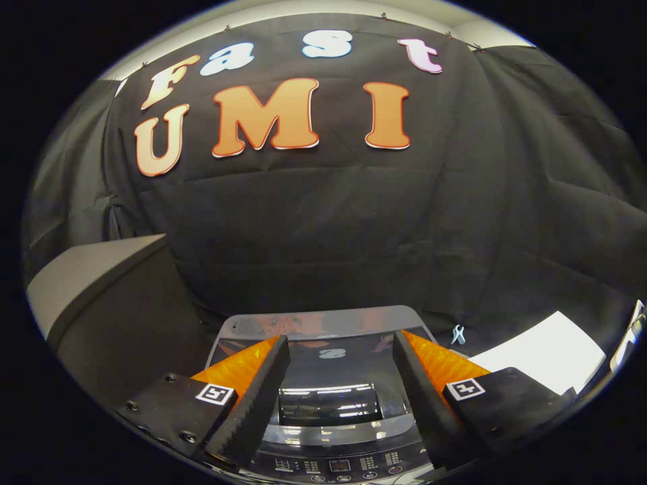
<question>Tell me the distance from the viewpoint to the small clip located at (x=458, y=334).</question>
<answer>928 millimeters</answer>
<question>Tell me the distance from the viewpoint to point (x=269, y=183).</question>
<answer>733 millimeters</answer>
<question>Tell me the distance from the viewpoint to point (x=435, y=405).</question>
<answer>56 millimeters</answer>
<question>Tell me the distance from the viewpoint to point (x=349, y=211).</question>
<answer>773 millimeters</answer>
<question>Tell me the distance from the viewpoint to point (x=333, y=164).</question>
<answer>708 millimeters</answer>
<question>Tell me the distance from the viewpoint to point (x=371, y=201).</question>
<answer>759 millimeters</answer>
<question>Work out how far the small clip located at (x=458, y=334) is from point (x=333, y=164).</question>
<answer>1131 millimeters</answer>
